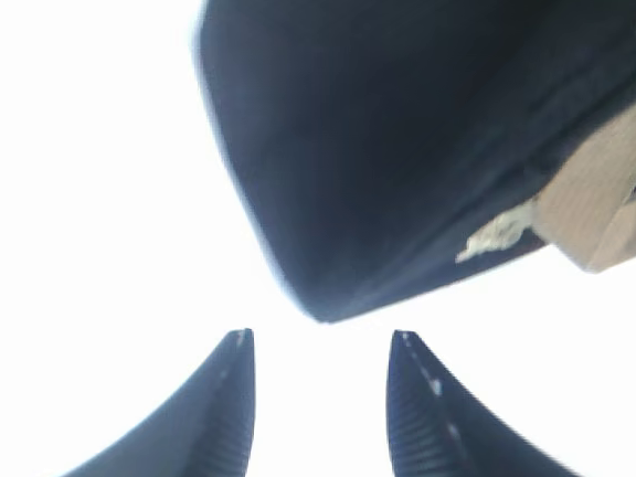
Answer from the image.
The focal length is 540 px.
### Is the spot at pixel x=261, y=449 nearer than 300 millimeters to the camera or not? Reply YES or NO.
YES

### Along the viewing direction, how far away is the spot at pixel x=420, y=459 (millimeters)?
91 millimeters

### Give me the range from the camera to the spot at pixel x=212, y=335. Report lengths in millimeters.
194 millimeters

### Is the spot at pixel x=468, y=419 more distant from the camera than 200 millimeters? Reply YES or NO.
NO

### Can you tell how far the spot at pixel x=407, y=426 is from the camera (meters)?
0.099 meters

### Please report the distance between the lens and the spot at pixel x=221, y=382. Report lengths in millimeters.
92 millimeters

